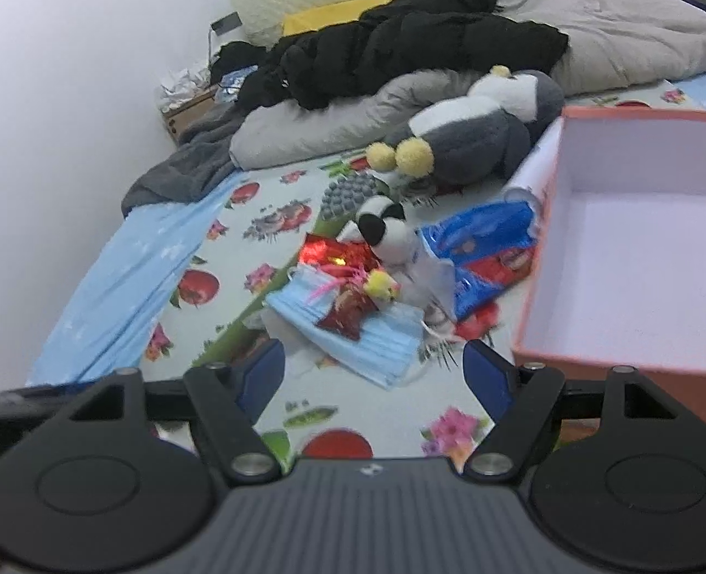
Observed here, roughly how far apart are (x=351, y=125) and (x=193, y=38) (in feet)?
5.424

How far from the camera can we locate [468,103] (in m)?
0.506

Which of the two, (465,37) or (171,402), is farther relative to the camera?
(465,37)

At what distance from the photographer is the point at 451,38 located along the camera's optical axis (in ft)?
1.971

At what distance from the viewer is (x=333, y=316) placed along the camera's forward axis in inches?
16.84

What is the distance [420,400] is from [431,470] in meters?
0.305

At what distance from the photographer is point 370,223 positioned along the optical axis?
453 millimetres

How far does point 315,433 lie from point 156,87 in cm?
194.2

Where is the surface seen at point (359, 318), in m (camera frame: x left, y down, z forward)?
(-0.007, 0.032, 0.428)

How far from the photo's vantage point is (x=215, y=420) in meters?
0.077

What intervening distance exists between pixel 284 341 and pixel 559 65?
0.647 m

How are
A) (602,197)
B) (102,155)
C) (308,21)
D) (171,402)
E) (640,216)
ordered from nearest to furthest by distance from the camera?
(171,402) → (640,216) → (602,197) → (102,155) → (308,21)

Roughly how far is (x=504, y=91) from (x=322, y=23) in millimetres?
1435

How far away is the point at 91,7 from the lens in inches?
47.63

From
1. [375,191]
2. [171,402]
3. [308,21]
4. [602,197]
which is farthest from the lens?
[308,21]

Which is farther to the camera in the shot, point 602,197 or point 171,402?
point 602,197

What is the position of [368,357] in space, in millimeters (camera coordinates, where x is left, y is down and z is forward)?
(-15, 70, 402)

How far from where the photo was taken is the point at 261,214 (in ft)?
2.276

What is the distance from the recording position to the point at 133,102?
1.556 metres

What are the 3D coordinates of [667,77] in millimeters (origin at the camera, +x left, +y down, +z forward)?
(-618, -398, 540)

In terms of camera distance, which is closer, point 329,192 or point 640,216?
point 640,216

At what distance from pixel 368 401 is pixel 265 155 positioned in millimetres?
619

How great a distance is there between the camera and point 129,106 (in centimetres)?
153.9
